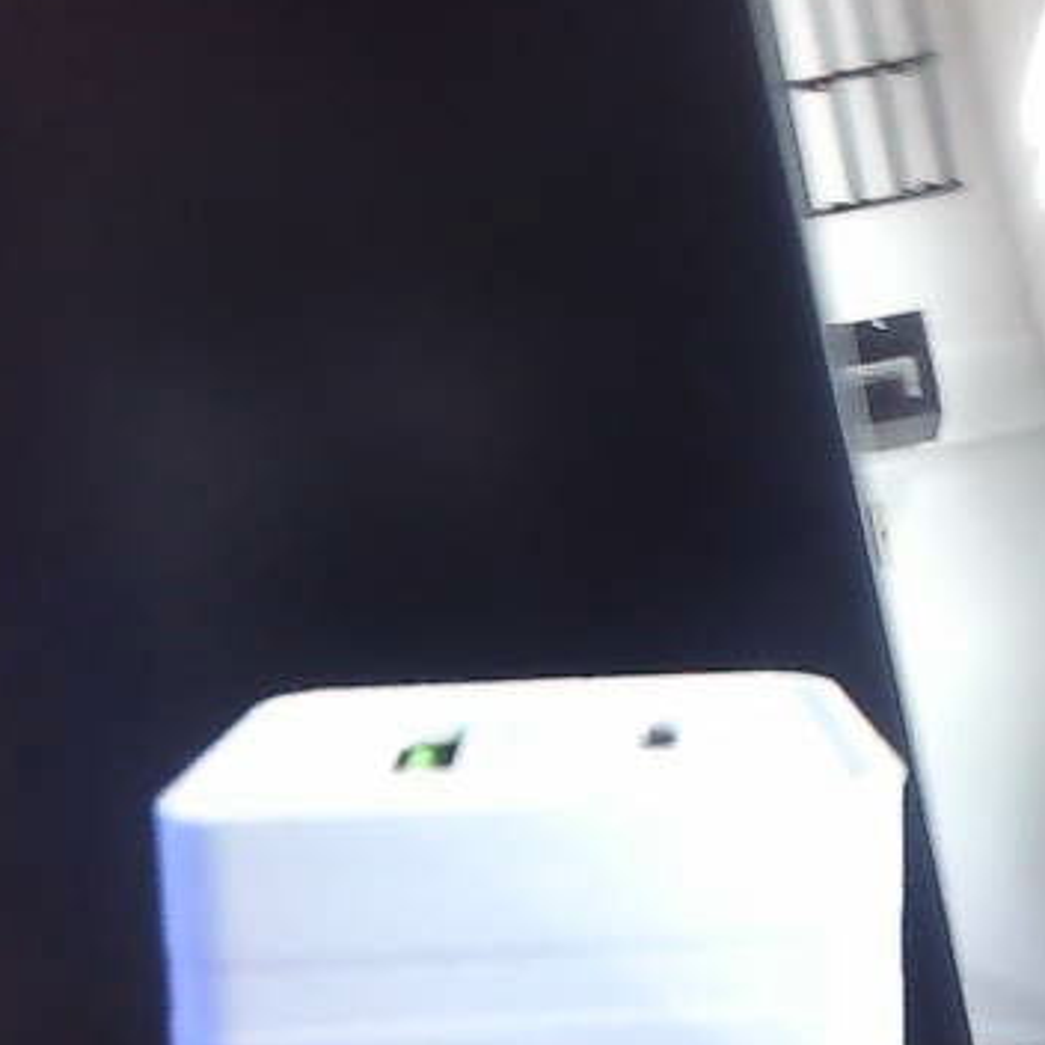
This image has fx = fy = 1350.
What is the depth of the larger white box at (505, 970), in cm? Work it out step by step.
Actual size ≈ 4.4 cm
Edges: (170, 970), (898, 970)
Size in pixels = 898 − 170 = 728 px
Depth = focal length × actual size ÷ size in pixels = 1350 × 4.4 ÷ 728 = 8.2 cm
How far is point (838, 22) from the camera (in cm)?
488.6
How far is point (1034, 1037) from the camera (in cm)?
479.9
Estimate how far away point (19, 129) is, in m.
0.396
